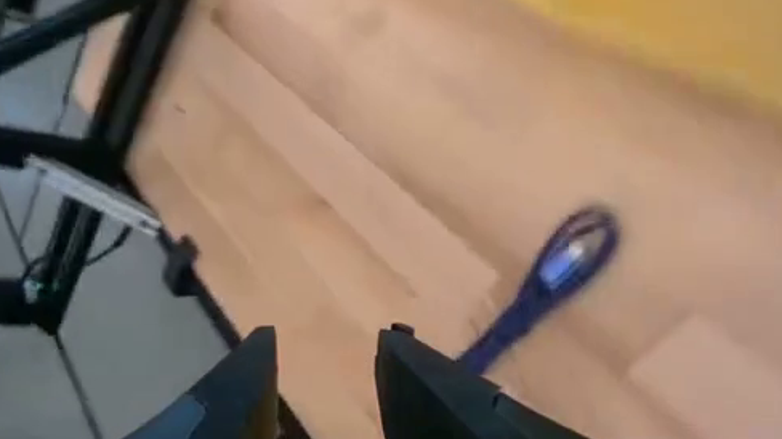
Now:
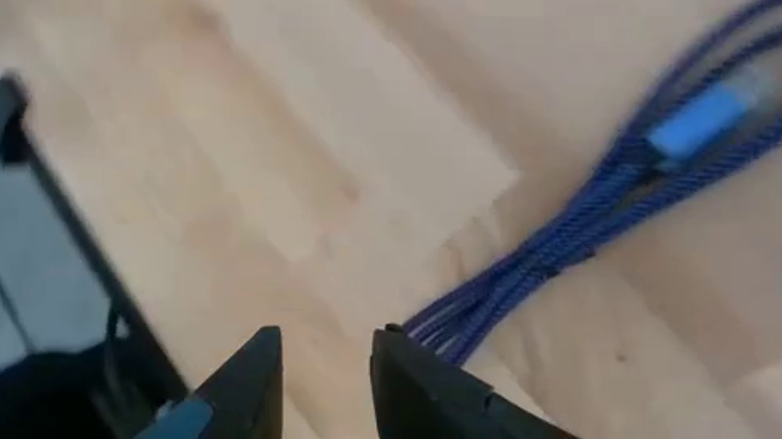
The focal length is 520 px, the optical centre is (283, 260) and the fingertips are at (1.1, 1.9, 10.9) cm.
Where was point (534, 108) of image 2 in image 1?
[501, 242]
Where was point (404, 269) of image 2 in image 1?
[446, 335]
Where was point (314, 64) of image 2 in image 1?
[386, 224]
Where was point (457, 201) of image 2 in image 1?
[470, 293]
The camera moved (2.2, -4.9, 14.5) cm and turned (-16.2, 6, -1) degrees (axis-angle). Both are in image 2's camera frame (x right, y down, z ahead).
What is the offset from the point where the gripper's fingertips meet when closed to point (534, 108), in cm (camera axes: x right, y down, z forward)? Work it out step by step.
Match in image 1: (501, 242)
Lens distortion: small
Corrected for the turn = (501, 242) rotated by (16.2, -6, 1) degrees = (450, 96)
Disparity in x = 450 - 534 = -84 px
Pixels from centre = 450 - 283 = 167 px
Depth = (focal length * move right - pixels from centre * move ahead) / disparity = (520 * 2.2 - 167 * 14.5) / (-84) = (1144 - 2421.5) / (-84) = -1277.5 / (-84) = 15.2 cm
Right of the camera = (x - centre x) * depth / focal length = (534 - 283) * 15.2 / 520 = 7.3 cm
Down from the camera = (y - centre y) * depth / focal length = (108 - 260) * 15.2 / 520 = -4.4 cm
From the fingertips = (right, down, depth) - fingertips = (7.3, -4.4, 15.2) - (1.1, 1.9, 10.9) = (6.2, -6.3, 4.3) cm
If I closed now, would that point be between the fingertips? no
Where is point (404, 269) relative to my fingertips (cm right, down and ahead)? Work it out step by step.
Match in image 1: (446, 335)
Lens distortion: small
Corrected for the turn = (446, 335) rotated by (16.2, -6, 1) degrees = (387, 189)
Disparity in y = 189 - 269 = -80 px
Pixels from centre = 189 - 260 = -71 px
Depth = (focal length * move down - pixels from centre * move ahead) / disparity = (520 * (-4.9) - (-71) * 14.5) / (-80) = (-2548 - (-1029.5)) / (-80) = -1518.5 / (-80) = 19.0 cm
Right of the camera = (x - centre x) * depth / focal length = (404 - 283) * 19.0 / 520 = 4.4 cm
Down from the camera = (y - centre y) * depth / focal length = (269 - 260) * 19.0 / 520 = 0.3 cm
From the fingertips = (right, down, depth) - fingertips = (4.4, 0.3, 19.0) - (1.1, 1.9, 10.9) = (3.3, -1.6, 8.1) cm
If I closed now, would that point be between the fingertips? no
